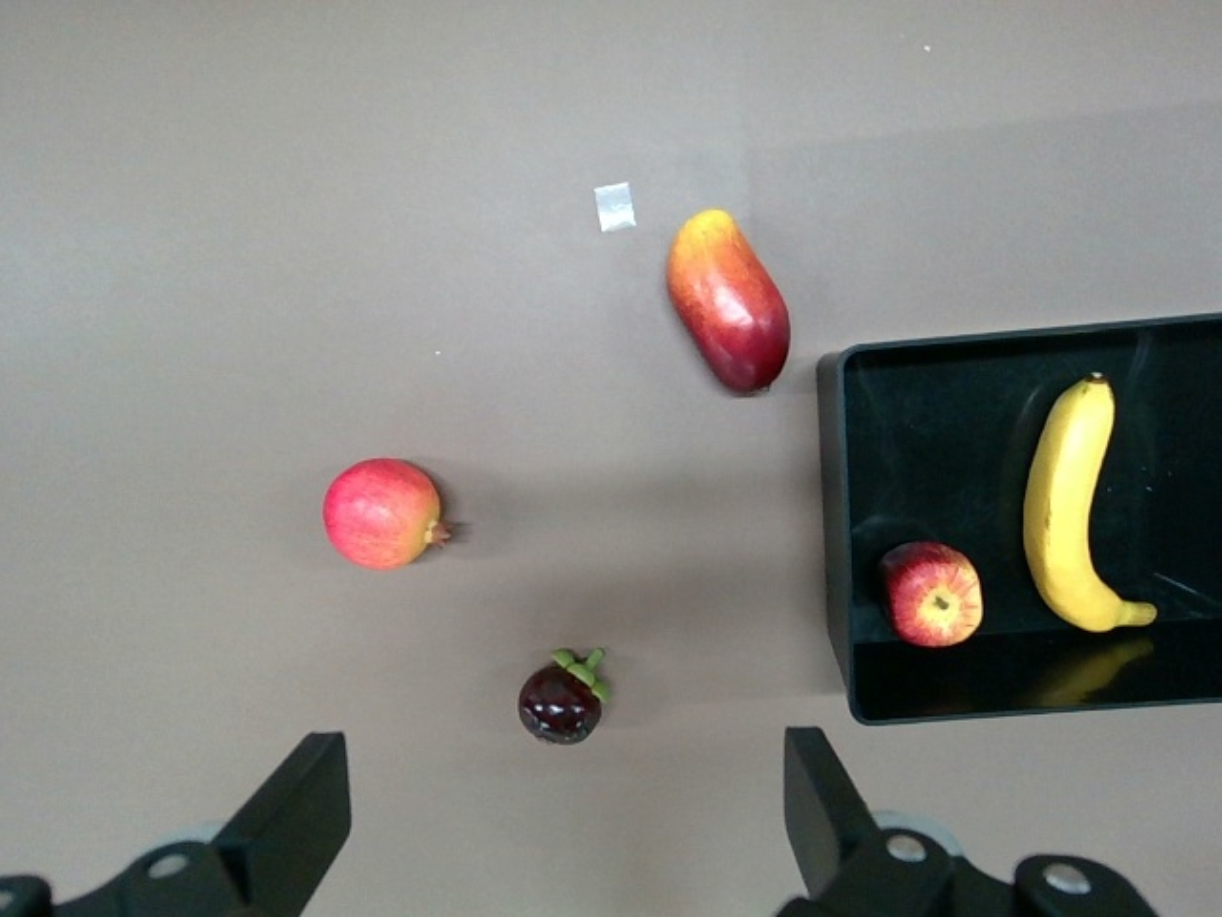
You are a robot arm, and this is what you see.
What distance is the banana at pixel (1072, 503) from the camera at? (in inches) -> It's about 19.7in away.
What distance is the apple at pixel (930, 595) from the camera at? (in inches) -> It's about 19.2in away.
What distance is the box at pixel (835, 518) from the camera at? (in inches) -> It's about 19.0in away.
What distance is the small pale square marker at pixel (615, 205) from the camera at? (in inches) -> It's about 20.0in away.
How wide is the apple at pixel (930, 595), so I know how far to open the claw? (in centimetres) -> That'd be about 6.1cm.
